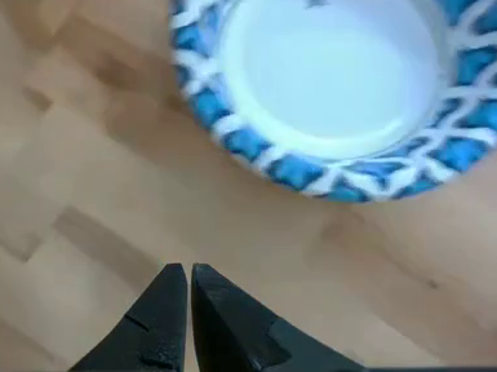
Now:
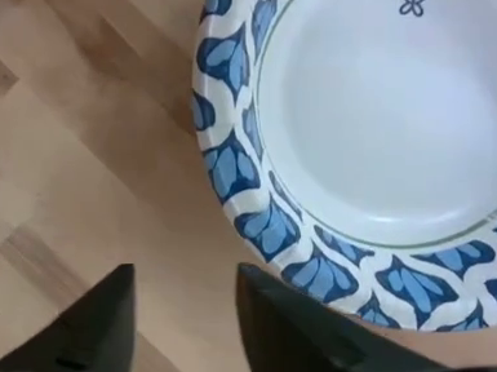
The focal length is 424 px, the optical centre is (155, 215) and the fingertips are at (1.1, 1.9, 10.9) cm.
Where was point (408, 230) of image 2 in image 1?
[368, 143]
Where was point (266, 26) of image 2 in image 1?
[215, 28]
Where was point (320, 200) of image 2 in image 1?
[297, 139]
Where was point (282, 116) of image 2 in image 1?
[248, 88]
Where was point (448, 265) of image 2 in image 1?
[398, 154]
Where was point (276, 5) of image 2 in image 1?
[218, 14]
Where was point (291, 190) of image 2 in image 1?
[269, 134]
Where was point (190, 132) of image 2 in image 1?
[186, 115]
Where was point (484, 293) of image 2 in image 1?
[427, 160]
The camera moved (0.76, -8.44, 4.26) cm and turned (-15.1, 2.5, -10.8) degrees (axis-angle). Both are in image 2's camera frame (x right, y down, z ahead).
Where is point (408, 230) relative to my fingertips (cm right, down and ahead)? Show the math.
Same point in image 1: (368, 143)
Lens distortion: small
With the camera's turn undone = (368, 143) rotated by (15.1, -2.5, 10.8) degrees = (380, 67)
Disparity in y = 67 - 230 = -163 px
Pixels from centre = 67 - 215 = -148 px
Depth = (focal length * move down - pixels from centre * move ahead) / disparity = (424 * (-8.44) - (-148) * 4.26) / (-163) = (-3578.56 - (-630.48)) / (-163) = -2948.08 / (-163) = 18.1 cm
Right of the camera = (x - centre x) * depth / focal length = (408 - 155) * 18.1 / 424 = 10.8 cm
Down from the camera = (y - centre y) * depth / focal length = (230 - 215) * 18.1 / 424 = 0.6 cm
From the fingertips = (right, down, depth) - fingertips = (10.8, 0.6, 18.1) - (1.1, 1.9, 10.9) = (9.7, -1.3, 7.2) cm
Between the fingers? no
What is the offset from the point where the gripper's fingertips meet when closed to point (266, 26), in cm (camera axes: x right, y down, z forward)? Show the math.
Same point in image 1: (215, 28)
Lens distortion: small
With the camera's turn undone = (215, 28) rotated by (15.1, -2.5, 10.8) degrees = (256, -108)
Disparity in y = -108 - 26 = -134 px
Pixels from centre = -108 - 215 = -323 px
Depth = (focal length * move down - pixels from centre * move ahead) / disparity = (424 * (-8.44) - (-323) * 4.26) / (-134) = (-3578.56 - (-1375.98)) / (-134) = -2202.58 / (-134) = 16.4 cm
Right of the camera = (x - centre x) * depth / focal length = (266 - 155) * 16.4 / 424 = 4.3 cm
Down from the camera = (y - centre y) * depth / focal length = (26 - 215) * 16.4 / 424 = -7.3 cm
From the fingertips = (right, down, depth) - fingertips = (4.3, -7.3, 16.4) - (1.1, 1.9, 10.9) = (3.2, -9.2, 5.5) cm
Between the fingers? no
